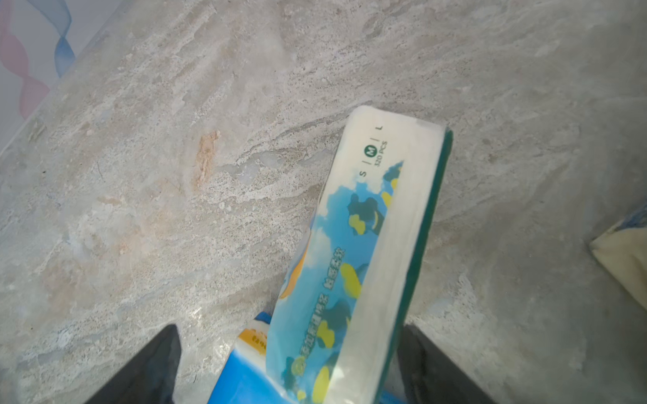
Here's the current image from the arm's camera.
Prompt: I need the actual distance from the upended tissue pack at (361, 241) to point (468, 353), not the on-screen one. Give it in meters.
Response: Best guess: 0.143 m.

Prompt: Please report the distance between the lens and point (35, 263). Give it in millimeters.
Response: Approximately 230 mm.

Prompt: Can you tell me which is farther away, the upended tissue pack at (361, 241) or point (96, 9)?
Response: Point (96, 9) is deeper.

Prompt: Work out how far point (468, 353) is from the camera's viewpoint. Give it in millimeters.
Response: 208 mm or so.

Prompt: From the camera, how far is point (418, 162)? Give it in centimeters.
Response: 13.9 cm or so.

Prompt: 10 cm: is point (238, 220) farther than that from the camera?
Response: yes

